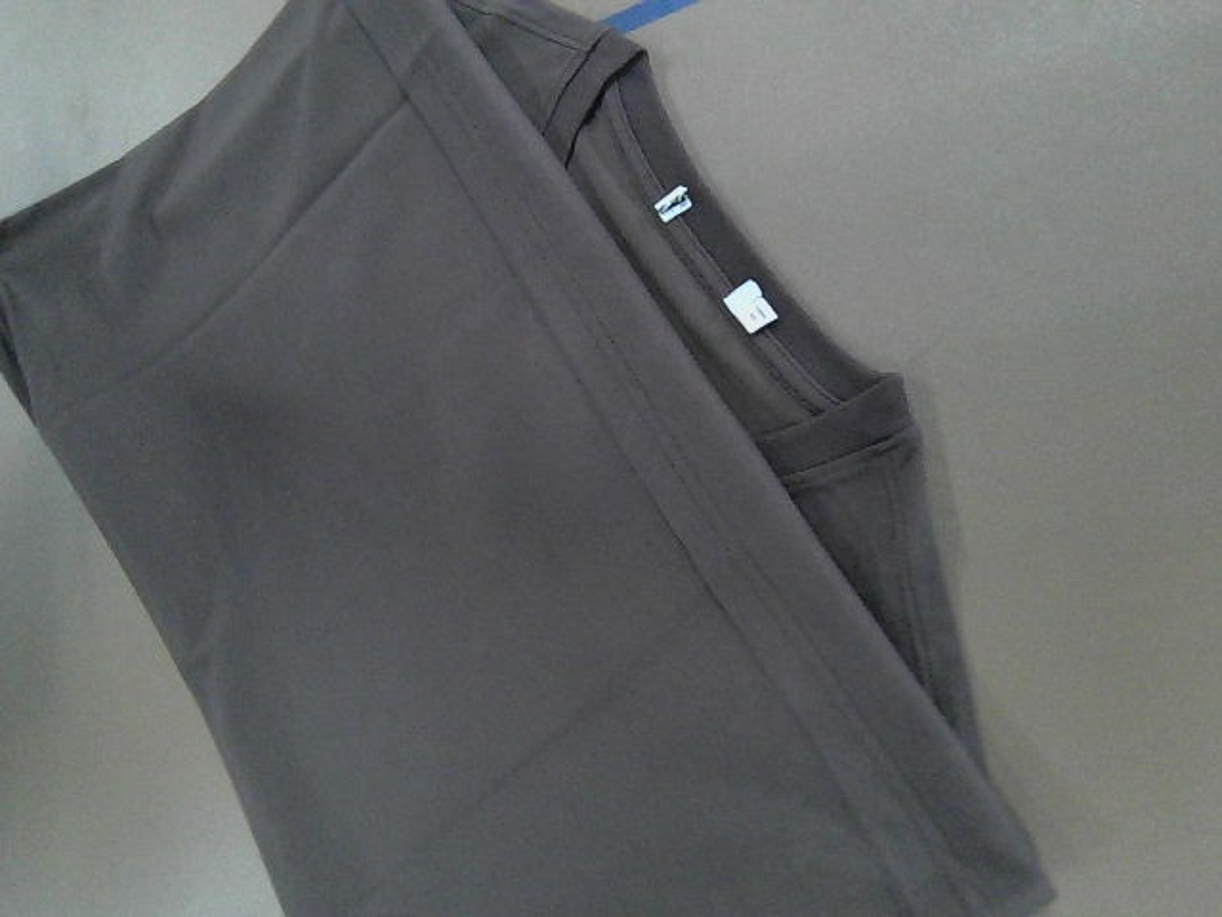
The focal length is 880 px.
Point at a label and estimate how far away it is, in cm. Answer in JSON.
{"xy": [749, 304], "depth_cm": 32.8}
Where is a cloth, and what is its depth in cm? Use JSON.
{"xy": [531, 568], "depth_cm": 35.9}
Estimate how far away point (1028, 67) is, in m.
0.294
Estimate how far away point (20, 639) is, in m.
0.494
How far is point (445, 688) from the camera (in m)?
0.370
